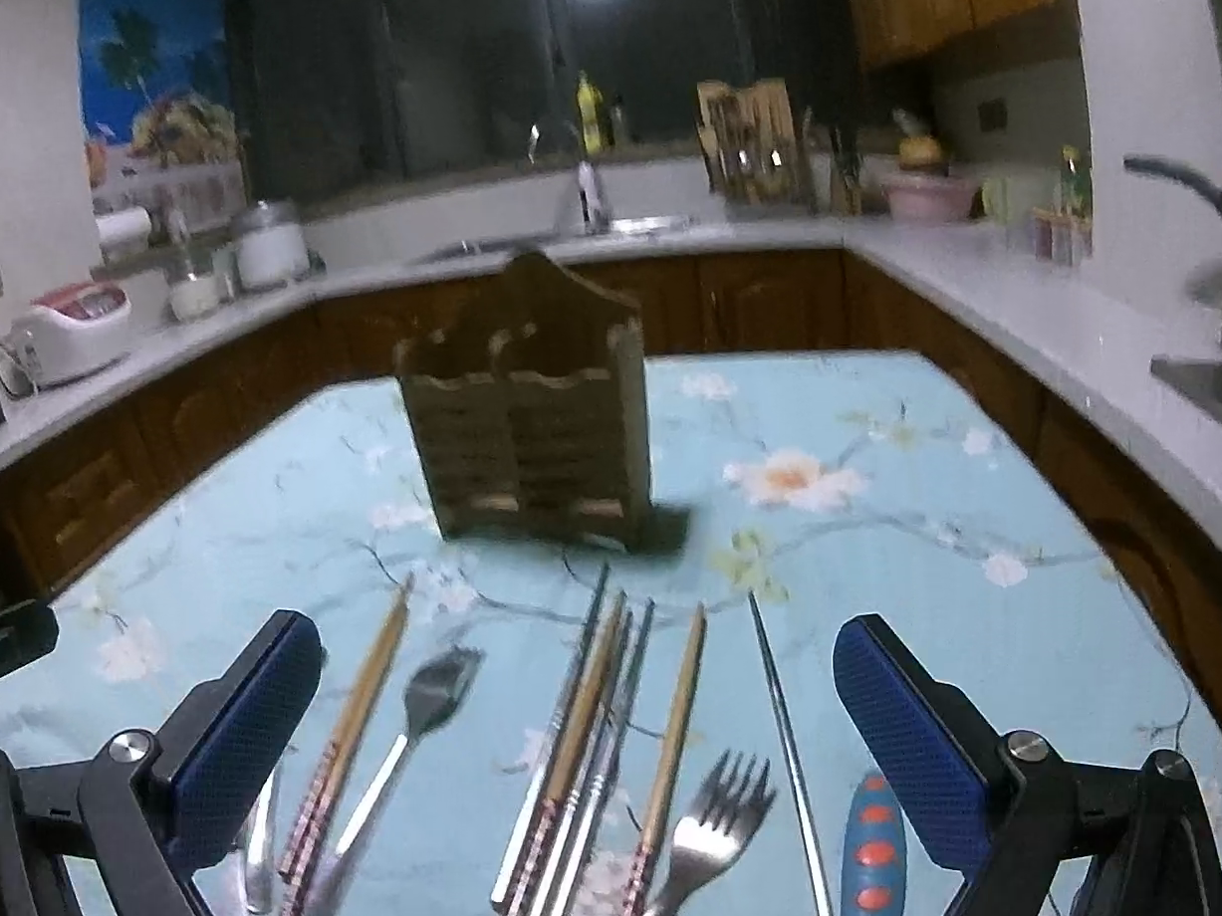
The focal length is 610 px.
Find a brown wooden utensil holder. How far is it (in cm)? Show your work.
Location: (533, 420)
Opposite edges: (501, 271), (563, 544)
Size in pixels = sqrt((563 - 501)^2 + (544 - 271)^2) = 280 px
True size ≈ 19.5 cm
Depth = focal length * true size / size in pixels = 610 * 19.5 / 280 = 42.5 cm
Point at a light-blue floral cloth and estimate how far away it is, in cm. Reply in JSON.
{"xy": [911, 553], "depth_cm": 34.5}
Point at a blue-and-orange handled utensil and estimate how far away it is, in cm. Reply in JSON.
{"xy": [868, 871], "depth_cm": 16.6}
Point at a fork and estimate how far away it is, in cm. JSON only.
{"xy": [677, 861], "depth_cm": 19.8}
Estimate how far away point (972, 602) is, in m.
0.292
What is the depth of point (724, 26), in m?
1.796
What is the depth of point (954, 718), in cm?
7.1
